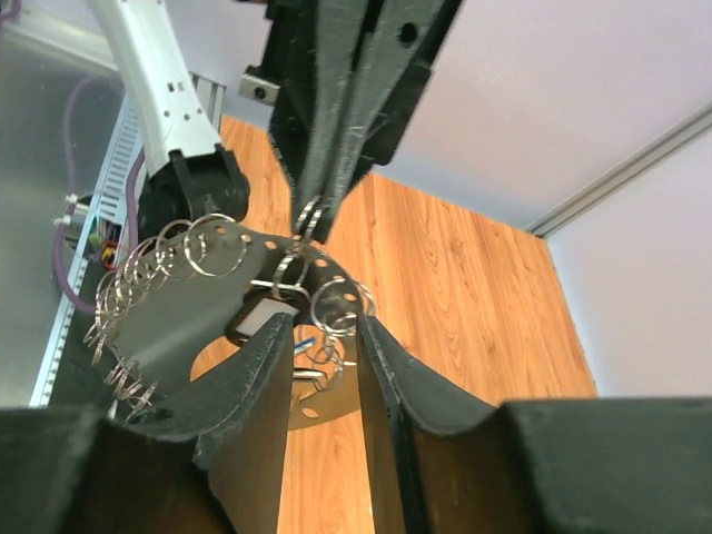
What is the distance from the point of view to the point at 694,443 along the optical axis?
34 millimetres

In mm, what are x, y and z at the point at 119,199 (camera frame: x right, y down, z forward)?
(-269, -76, 525)

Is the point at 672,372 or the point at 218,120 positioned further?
the point at 672,372

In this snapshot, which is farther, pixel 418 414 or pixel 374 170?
pixel 374 170

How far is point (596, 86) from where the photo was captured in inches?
30.31

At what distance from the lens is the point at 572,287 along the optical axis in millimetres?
972

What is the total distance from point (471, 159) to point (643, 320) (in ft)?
1.330

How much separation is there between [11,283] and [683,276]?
0.937 m

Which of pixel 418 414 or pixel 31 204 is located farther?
pixel 31 204

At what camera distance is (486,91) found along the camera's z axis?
0.763 meters

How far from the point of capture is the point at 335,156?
0.163m

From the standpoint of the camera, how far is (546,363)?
818 millimetres

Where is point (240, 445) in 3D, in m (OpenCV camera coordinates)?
(-0.016, 0.024, 0.064)

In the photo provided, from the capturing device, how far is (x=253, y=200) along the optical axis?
641 millimetres

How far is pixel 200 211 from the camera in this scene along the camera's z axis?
418 mm

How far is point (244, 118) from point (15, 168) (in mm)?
347

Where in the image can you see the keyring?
(184, 309)

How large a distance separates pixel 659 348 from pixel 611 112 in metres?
0.399
